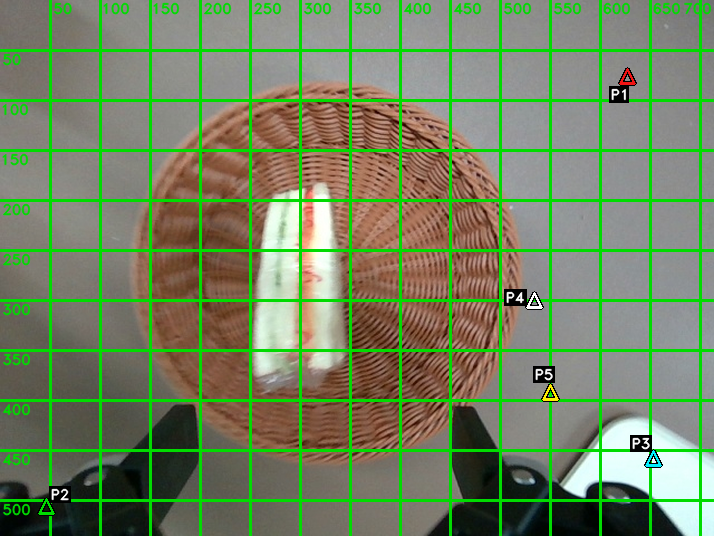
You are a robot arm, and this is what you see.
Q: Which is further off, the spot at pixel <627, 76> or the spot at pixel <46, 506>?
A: The spot at pixel <627, 76>
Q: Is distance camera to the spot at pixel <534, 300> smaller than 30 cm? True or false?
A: False
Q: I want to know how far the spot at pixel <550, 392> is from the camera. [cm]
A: 39.6 cm
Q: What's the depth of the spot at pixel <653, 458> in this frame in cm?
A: 40.3 cm
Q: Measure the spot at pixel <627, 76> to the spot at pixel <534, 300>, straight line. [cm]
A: 19.6 cm
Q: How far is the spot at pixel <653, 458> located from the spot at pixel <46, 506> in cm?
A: 47.6 cm
